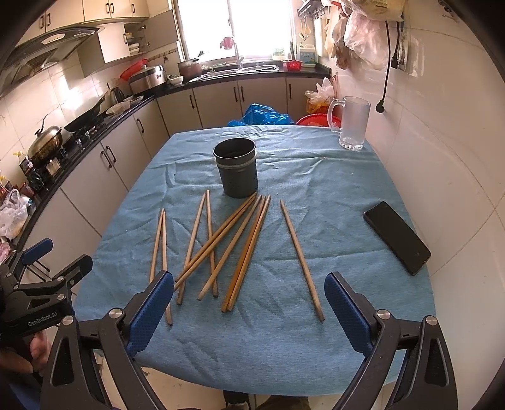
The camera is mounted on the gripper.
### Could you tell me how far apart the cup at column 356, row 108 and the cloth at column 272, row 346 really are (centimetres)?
My estimate is 55.7 centimetres.

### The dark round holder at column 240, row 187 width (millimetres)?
I'd put it at 70 millimetres.

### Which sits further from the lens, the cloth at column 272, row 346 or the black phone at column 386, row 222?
The black phone is the farther one.

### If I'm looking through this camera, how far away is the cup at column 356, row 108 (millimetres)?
The depth is 396 millimetres.

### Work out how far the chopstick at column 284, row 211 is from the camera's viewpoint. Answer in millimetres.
I'd say 362 millimetres.

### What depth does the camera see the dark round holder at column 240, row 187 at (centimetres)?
It's about 37.6 centimetres away.

